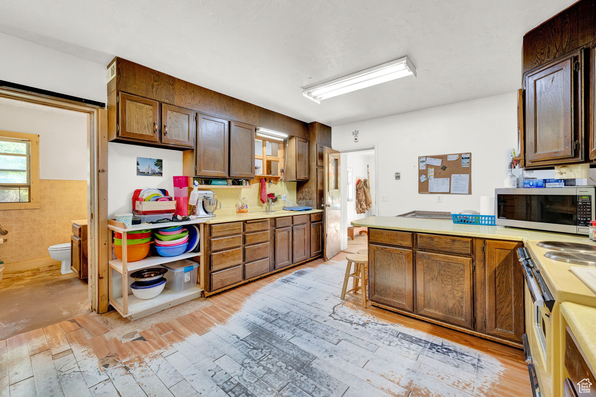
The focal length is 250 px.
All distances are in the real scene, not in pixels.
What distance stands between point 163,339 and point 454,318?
253cm

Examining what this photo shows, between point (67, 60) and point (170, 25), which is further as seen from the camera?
point (67, 60)

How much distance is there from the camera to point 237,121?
359 centimetres

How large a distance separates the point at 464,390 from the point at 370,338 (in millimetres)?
718

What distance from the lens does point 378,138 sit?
14.5 feet

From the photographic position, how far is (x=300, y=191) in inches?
197

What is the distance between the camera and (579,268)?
3.79ft

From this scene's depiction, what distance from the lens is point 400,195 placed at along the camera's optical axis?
419 cm

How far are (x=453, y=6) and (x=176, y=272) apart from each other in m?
3.55

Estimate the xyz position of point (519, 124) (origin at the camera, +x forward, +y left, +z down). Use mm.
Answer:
(2254, -2007, -673)

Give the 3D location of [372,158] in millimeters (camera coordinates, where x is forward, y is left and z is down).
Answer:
(8445, -2536, -1355)

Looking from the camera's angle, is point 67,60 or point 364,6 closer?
point 364,6

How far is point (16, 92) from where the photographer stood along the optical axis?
217 cm

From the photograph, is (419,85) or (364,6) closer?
(364,6)

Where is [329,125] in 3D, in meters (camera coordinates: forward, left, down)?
(4.98, -0.63, -1.47)

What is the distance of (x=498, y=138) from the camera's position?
339 centimetres

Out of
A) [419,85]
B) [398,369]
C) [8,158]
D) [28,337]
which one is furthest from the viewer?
[8,158]

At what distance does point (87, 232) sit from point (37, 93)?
1701 millimetres

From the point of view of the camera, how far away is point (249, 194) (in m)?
4.29

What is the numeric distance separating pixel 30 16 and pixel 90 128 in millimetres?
985

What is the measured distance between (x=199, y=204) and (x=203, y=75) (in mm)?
1512

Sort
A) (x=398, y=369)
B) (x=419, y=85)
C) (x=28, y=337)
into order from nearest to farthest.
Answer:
(x=398, y=369)
(x=28, y=337)
(x=419, y=85)

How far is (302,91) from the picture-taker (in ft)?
10.6
